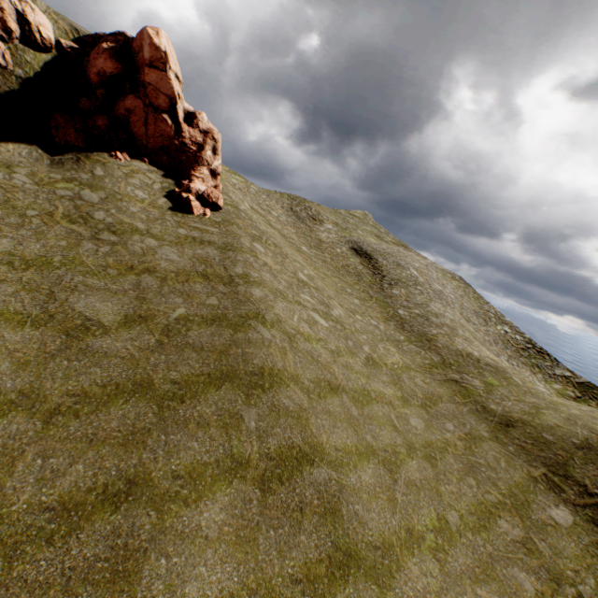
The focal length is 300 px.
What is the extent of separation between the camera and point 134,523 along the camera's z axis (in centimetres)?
766

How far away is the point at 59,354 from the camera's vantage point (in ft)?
33.7

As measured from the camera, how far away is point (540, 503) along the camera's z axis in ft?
47.1

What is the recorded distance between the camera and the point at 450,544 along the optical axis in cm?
1134

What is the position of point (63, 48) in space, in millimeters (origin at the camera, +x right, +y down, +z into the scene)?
(-16126, -17148, 20438)

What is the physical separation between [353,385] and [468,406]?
980 cm

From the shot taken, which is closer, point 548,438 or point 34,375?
point 34,375

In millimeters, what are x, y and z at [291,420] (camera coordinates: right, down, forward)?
(-274, 4723, 11672)

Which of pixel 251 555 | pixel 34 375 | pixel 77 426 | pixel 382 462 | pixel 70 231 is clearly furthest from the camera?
pixel 70 231

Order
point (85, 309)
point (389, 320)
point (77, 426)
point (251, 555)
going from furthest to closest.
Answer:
1. point (389, 320)
2. point (85, 309)
3. point (77, 426)
4. point (251, 555)

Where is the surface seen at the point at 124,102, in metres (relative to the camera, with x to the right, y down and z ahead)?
(-11.77, -13.28, 20.19)

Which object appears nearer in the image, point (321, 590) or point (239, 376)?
point (321, 590)

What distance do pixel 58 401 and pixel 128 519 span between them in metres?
4.27

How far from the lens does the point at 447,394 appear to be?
20.7m

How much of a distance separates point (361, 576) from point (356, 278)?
2667 centimetres

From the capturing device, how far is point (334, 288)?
27734 millimetres

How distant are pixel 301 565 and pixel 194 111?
2900 cm

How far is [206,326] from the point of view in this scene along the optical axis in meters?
13.3

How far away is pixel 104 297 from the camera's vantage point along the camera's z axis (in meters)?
12.6

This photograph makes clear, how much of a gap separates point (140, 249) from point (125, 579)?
514 inches

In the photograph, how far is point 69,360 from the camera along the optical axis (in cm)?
1025

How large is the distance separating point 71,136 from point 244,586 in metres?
24.4

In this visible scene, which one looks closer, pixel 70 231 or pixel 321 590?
pixel 321 590
